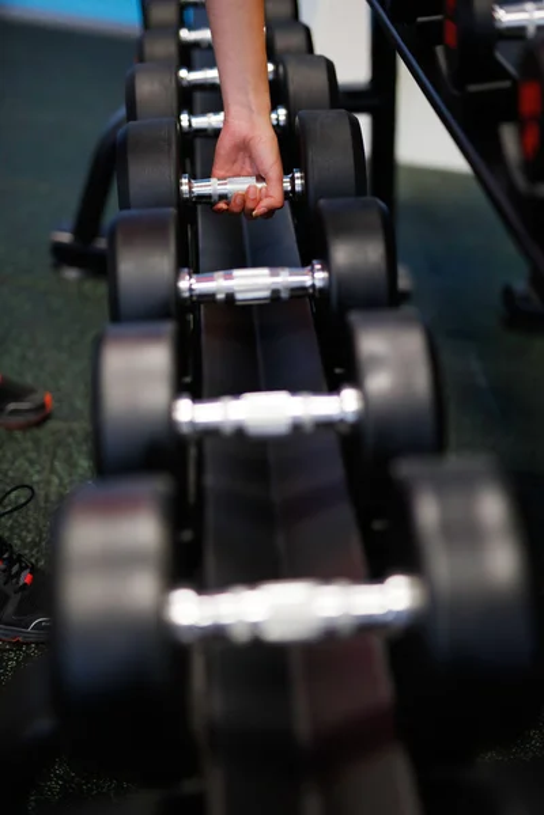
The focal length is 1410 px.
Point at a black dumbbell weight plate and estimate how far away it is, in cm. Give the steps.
Location: (117, 629)
Edges: (109, 482), (128, 773)
Size in pixels = √((128 − 109)² + (773 − 482)²) = 292 px
Real size ≈ 17.3 cm
Depth = focal length × real size ÷ size in pixels = 1410 × 17.3 ÷ 292 = 83.5 cm
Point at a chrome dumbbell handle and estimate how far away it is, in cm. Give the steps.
Location: (295, 610)
Edges: (167, 618), (426, 602)
Size in pixels = √((426 − 167)² + (618 − 602)²) = 259 px
Real size ≈ 15.6 cm
Depth = focal length × real size ÷ size in pixels = 1410 × 15.6 ÷ 259 = 84.9 cm
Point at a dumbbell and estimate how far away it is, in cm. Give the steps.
Location: (166, 617)
Edges: (56, 633), (529, 580)
Size in pixels = √((529 − 56)² + (633 − 580)²) = 476 px
Real size ≈ 28.4 cm
Depth = focal length × real size ÷ size in pixels = 1410 × 28.4 ÷ 476 = 84.1 cm
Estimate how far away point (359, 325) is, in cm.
97.9
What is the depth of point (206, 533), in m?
1.000
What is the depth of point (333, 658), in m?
0.944
